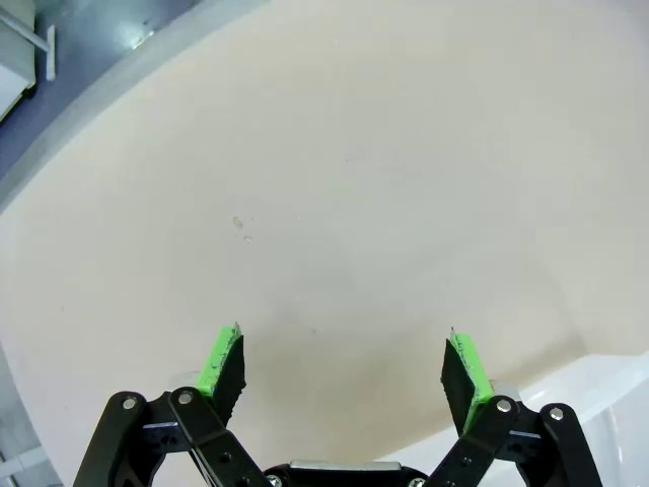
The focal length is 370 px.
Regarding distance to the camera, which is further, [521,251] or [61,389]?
[61,389]

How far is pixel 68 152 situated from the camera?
28.9 centimetres

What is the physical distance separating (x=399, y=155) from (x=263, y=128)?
0.101 meters

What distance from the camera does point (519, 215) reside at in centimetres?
22.5

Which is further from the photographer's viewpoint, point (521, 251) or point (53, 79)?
point (53, 79)

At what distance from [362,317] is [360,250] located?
4.4 centimetres

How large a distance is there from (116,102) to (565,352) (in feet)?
1.388

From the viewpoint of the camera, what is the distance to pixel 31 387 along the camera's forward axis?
274 millimetres

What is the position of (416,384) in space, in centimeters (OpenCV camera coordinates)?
(6.0, 8.9, 22.5)

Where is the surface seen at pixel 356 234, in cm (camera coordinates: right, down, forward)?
(2.1, -0.9, 24.1)

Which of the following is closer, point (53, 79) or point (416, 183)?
point (416, 183)

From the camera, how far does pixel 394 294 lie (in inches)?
9.19

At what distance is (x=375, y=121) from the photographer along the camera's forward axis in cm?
24.6

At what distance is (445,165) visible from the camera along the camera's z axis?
23.6cm

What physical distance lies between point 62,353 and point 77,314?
0.047m

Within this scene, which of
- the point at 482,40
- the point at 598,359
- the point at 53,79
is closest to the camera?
the point at 598,359

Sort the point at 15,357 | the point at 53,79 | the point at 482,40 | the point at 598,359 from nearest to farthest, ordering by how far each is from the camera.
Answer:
the point at 598,359, the point at 482,40, the point at 15,357, the point at 53,79

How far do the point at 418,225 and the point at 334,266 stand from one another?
0.061 meters

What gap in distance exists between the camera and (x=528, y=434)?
0.275 ft

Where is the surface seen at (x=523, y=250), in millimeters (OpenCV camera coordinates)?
(134, 1, 223)

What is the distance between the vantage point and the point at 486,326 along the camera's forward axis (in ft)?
0.728

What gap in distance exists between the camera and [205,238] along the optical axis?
257 mm

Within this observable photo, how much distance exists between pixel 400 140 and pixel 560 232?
130 millimetres
